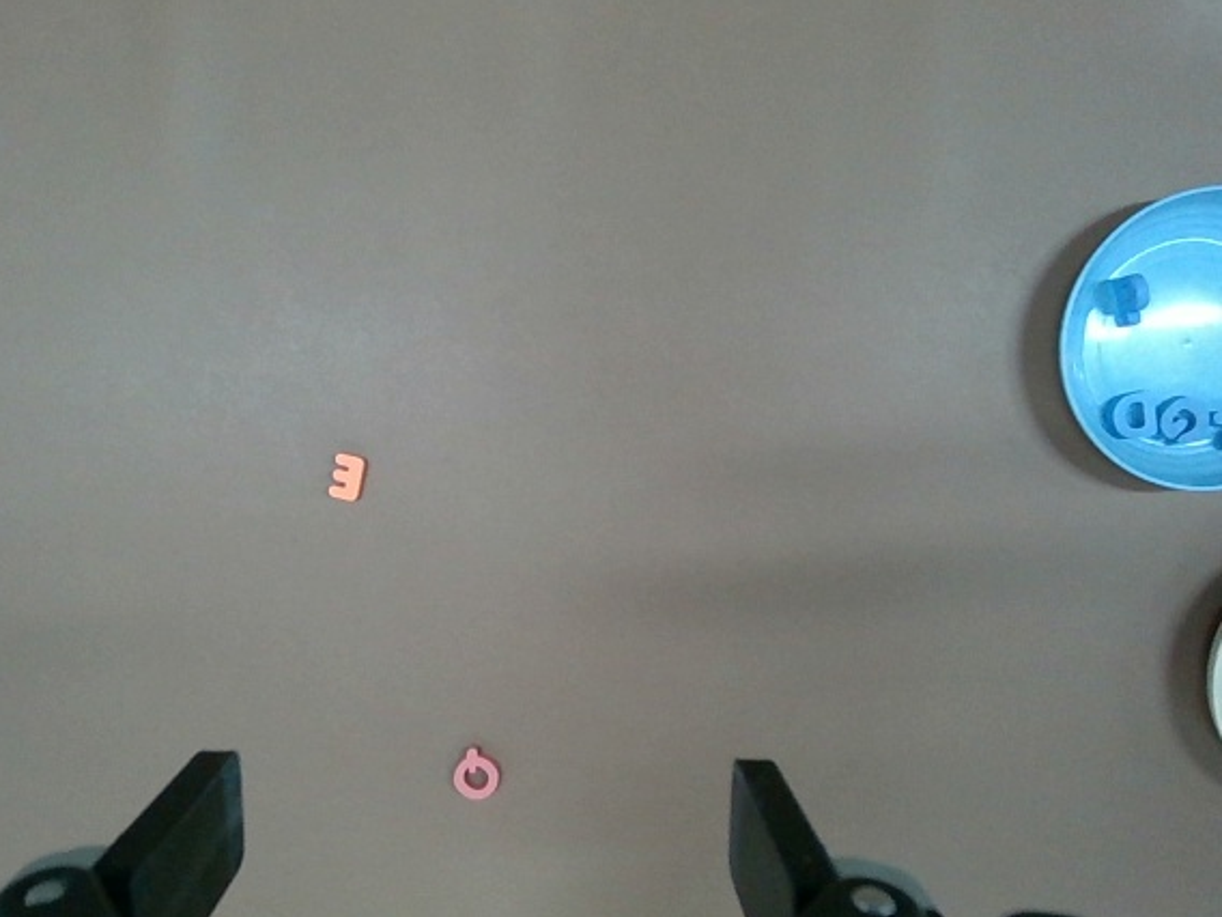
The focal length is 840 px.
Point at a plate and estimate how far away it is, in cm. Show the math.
Pixel: (1143, 313)
Edges: (1141, 212), (1141, 476)
Apparent size = 476 - 212 = 264 px
True size ≈ 17.5 cm
Distance = focal length × true size / apparent size = 840 × 17.5 / 264 = 55.7 cm
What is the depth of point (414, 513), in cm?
59.8
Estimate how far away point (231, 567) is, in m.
0.606
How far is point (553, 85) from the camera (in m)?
0.566
